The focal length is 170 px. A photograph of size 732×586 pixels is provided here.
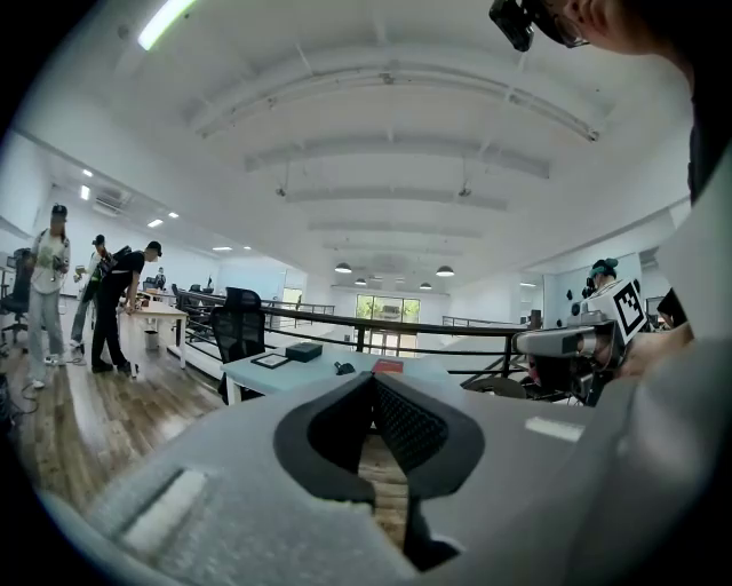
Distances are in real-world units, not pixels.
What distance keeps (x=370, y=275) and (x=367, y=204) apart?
11.791 feet

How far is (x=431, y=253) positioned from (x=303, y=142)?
5.038 m

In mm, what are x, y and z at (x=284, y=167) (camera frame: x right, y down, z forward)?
(-1649, -2383, 2782)

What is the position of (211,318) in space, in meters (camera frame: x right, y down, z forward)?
(-0.990, 0.190, 0.856)

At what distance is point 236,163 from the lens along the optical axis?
236.0 cm

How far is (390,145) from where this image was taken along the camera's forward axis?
2274 millimetres

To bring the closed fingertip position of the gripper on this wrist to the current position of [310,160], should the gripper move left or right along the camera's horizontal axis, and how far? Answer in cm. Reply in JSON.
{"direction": "left", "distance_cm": 108.3}

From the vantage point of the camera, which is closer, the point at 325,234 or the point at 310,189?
the point at 310,189

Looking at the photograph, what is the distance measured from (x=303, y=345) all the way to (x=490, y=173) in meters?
3.849

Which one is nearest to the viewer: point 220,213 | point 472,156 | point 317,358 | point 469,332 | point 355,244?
point 317,358

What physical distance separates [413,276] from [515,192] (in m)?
4.750

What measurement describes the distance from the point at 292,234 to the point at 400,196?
3189 millimetres

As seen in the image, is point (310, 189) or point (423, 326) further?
point (310, 189)

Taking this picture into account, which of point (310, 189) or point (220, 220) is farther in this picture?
point (310, 189)

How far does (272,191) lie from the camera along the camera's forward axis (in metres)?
3.474

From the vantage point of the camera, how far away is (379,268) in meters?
7.223

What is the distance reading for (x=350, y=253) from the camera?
21.535ft

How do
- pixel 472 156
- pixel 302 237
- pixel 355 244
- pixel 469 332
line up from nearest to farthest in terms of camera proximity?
pixel 469 332
pixel 472 156
pixel 302 237
pixel 355 244

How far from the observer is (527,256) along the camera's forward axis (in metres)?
3.104

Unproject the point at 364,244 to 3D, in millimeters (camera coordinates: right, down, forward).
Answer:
(-134, -1562, 5939)

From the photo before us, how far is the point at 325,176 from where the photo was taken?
323.6 cm

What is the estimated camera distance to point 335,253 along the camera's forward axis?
664.2 cm

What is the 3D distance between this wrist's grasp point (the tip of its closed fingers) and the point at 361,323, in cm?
140.4

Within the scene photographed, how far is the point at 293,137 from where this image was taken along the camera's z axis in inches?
84.21

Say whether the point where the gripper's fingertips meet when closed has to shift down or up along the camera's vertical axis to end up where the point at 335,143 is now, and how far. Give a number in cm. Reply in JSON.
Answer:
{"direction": "up", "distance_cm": 246.8}

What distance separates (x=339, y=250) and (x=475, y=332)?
18.940 ft

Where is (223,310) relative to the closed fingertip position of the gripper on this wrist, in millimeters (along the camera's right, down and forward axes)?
(-989, 97, 855)
